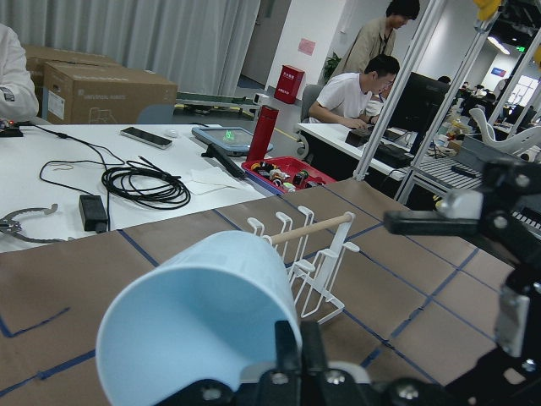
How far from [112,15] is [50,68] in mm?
1023

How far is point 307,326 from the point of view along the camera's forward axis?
0.499 ft

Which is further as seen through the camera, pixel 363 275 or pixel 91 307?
pixel 363 275

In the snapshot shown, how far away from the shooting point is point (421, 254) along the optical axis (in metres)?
1.063

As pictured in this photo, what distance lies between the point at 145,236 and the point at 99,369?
0.626m

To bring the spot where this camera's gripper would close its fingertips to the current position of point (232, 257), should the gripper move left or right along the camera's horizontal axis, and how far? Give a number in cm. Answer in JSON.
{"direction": "left", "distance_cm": 2.9}

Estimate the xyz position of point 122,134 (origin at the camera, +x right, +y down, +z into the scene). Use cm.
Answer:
(-51.4, -24.1, 134.1)

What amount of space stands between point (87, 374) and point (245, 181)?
2.916ft

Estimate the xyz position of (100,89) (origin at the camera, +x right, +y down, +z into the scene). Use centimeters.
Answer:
(-121.1, -81.1, 275.2)

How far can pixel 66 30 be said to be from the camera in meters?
3.205

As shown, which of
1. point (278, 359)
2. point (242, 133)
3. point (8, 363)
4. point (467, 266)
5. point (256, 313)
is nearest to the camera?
point (278, 359)

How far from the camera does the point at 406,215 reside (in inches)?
6.94

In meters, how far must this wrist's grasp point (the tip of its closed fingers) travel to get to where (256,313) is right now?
0.057

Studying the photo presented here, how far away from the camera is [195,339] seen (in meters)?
0.195

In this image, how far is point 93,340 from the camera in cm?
51.9

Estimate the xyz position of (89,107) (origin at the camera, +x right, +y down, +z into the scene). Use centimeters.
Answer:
(-128.6, -67.9, 274.7)

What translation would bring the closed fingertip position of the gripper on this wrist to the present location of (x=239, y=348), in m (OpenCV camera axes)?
(-0.029, 0.016, 0.040)

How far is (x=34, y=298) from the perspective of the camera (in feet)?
1.794

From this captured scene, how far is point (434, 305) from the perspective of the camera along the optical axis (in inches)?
33.66

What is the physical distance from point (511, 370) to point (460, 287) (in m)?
0.866

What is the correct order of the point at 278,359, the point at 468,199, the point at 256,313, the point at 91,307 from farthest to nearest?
the point at 91,307, the point at 256,313, the point at 468,199, the point at 278,359

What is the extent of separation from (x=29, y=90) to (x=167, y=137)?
0.534m

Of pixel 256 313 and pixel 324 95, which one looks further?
pixel 324 95

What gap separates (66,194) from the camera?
3.051ft

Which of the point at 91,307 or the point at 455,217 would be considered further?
the point at 91,307

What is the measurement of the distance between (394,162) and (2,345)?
191.0 cm

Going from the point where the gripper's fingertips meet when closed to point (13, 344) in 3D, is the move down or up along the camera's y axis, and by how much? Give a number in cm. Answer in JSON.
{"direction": "down", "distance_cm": 11.4}
